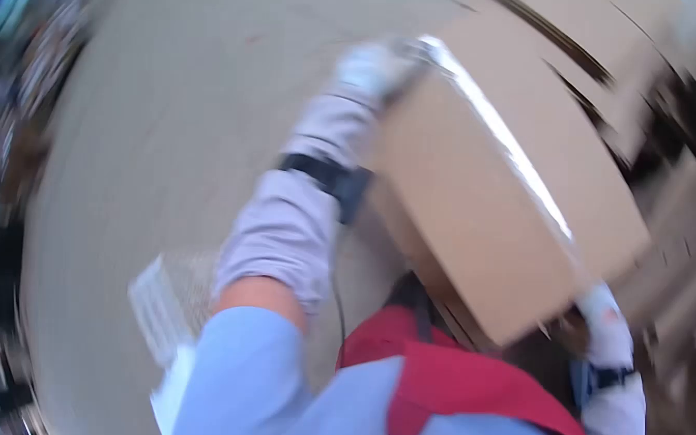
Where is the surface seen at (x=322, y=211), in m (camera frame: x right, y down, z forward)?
(-0.026, -0.007, 0.321)

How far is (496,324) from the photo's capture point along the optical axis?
34.9 cm

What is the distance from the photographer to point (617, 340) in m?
0.288

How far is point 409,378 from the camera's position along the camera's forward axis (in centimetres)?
22.0

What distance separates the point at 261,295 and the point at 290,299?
26mm

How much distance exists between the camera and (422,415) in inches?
7.10

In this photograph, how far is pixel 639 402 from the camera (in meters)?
0.219

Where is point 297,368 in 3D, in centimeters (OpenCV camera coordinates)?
(-3.8, 10.1, 19.9)

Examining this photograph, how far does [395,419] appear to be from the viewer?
6.95 inches

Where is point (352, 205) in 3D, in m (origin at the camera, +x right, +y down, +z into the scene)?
(0.005, -0.014, 0.365)

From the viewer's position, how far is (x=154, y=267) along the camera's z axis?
3.370 feet

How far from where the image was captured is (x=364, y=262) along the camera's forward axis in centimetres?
118.2

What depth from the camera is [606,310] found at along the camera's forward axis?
0.318 m
